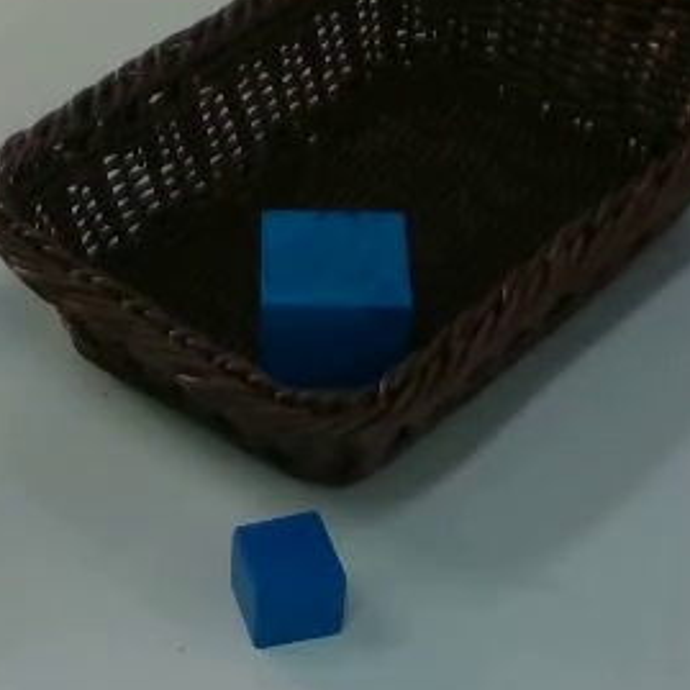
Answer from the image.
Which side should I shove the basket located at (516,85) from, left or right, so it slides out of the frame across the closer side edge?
Left
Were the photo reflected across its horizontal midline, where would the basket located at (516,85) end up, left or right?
Right
